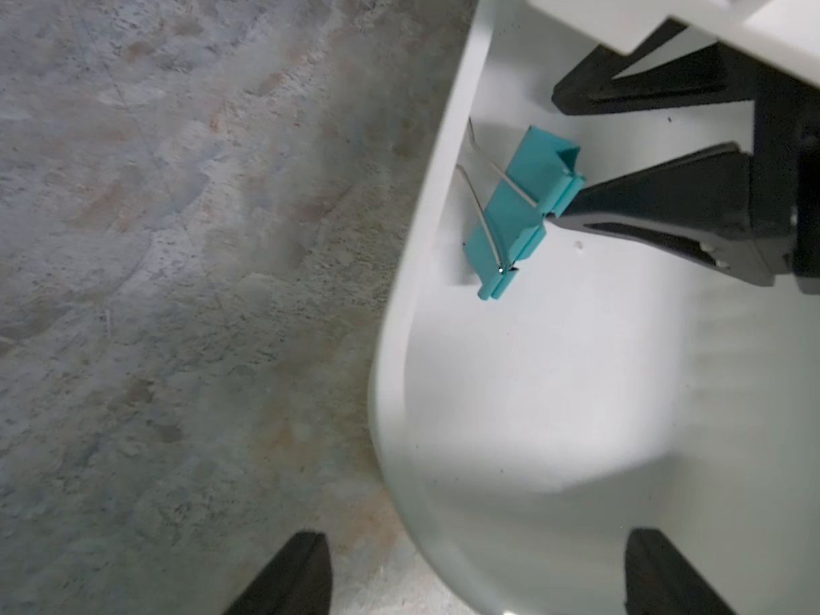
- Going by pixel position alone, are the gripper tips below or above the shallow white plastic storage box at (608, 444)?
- Below
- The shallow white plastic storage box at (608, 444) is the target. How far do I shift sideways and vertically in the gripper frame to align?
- 5.2 centimetres right, 4.4 centimetres down
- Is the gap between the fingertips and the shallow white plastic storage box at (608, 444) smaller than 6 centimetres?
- No
